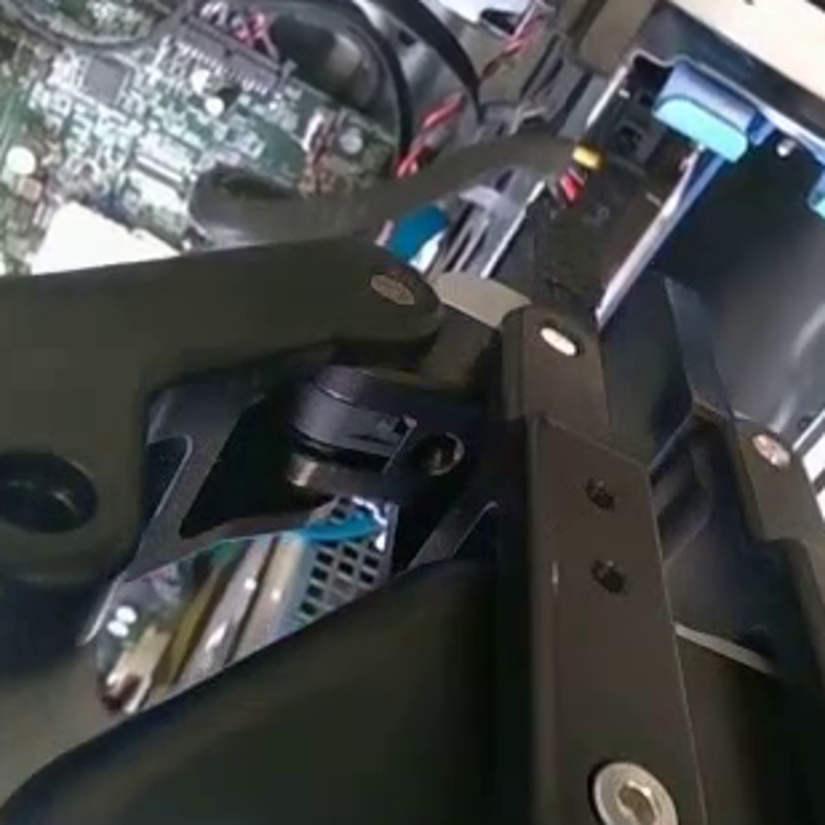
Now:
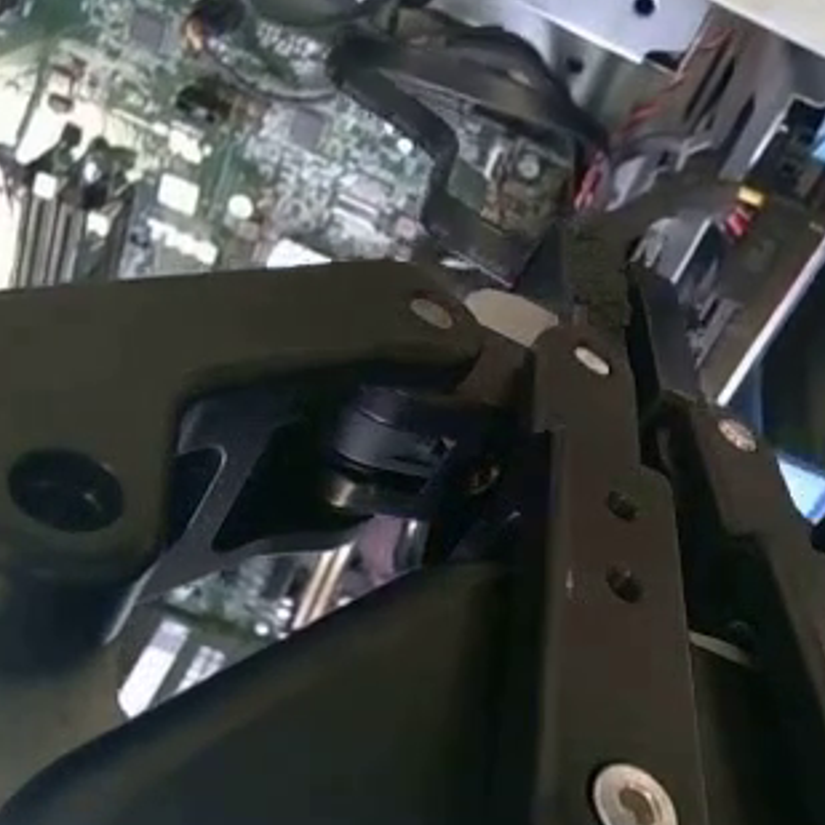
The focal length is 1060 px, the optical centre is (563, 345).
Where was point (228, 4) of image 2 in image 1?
out of view
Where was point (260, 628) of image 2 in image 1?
hidden
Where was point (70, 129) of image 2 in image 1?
out of view
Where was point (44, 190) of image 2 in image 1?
out of view
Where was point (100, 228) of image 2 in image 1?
out of view
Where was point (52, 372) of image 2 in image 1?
on the gripper
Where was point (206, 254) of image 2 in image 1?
out of view
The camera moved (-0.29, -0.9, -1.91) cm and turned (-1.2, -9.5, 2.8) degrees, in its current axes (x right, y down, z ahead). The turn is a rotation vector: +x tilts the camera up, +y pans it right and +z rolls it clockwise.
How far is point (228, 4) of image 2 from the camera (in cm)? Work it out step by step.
In image 1: out of view, so can't triangulate
Depth by eye ≈ 33.0 cm
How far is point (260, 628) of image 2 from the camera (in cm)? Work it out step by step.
In image 1: hidden, so can't triangulate
Depth by eye ≈ 47.6 cm
